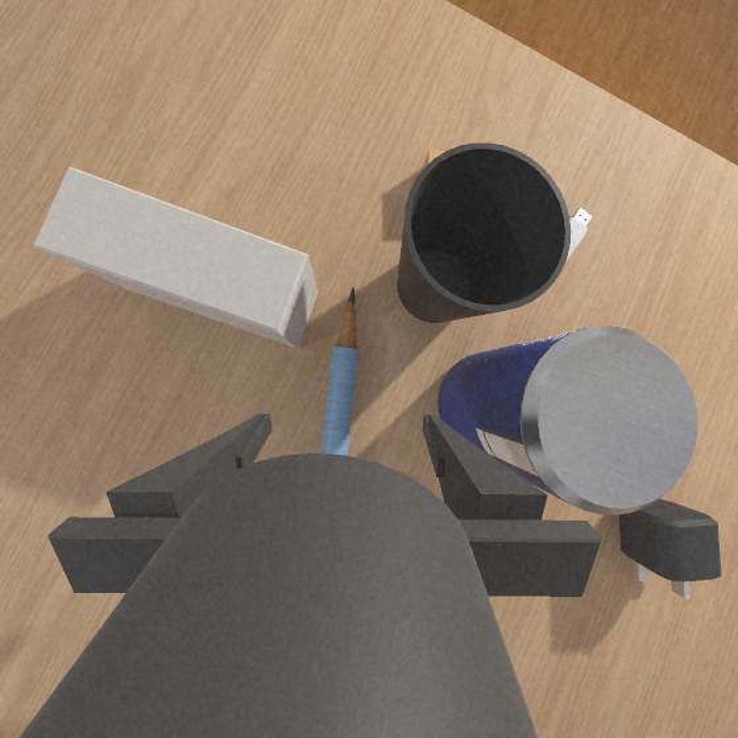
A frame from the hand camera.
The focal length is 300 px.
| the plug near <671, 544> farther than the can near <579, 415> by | 0.077 m. |
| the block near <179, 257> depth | 0.146 m. |
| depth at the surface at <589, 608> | 0.223 m. |
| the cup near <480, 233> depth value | 0.194 m. |
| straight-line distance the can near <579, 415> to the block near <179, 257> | 0.188 m. |
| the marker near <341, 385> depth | 0.198 m. |
